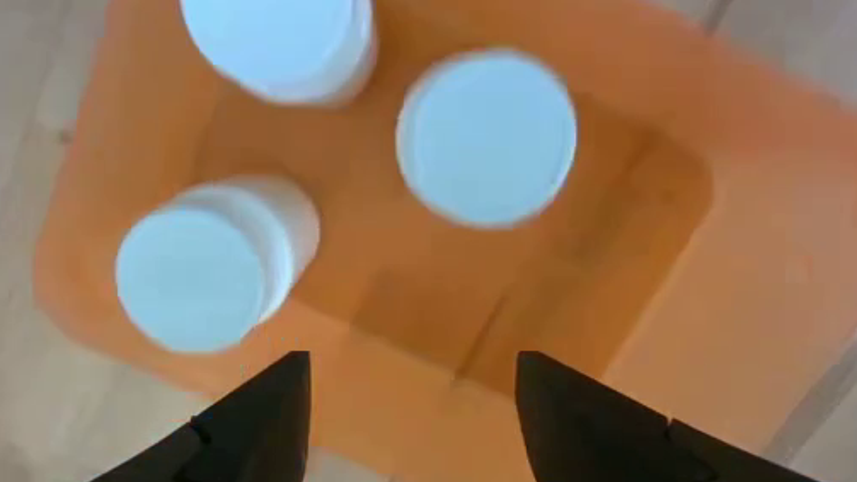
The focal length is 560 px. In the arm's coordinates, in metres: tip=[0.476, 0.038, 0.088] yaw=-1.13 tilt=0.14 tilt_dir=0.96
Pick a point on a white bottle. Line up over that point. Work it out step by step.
White bottle: at (215, 254)
Spot straight below the gripper: (421, 280)
Offset right in the picture ~ -0.047 m
Offset up in the picture ~ 0.021 m
Picture right, in the arm's axes = (cos(yaw), sin(yaw)) = (cos(-1.13), sin(-1.13)) = (0.427, -0.904)
Picture up, in the arm's axes = (-sin(yaw), cos(yaw)) = (0.904, 0.427)
Move = offset right * picture right + offset up * picture up = -0.047 * (0.427, -0.904) + 0.021 * (0.904, 0.427) = (-0.001, 0.051) m
Target = tip + move = (0.476, 0.038) + (-0.001, 0.051) = (0.475, 0.089) m
Distance to move = sqrt((-0.001)**2 + 0.051**2) = 0.051 m
Lined up already (within 0.02 m)? 0.051 >= 0.02, so no
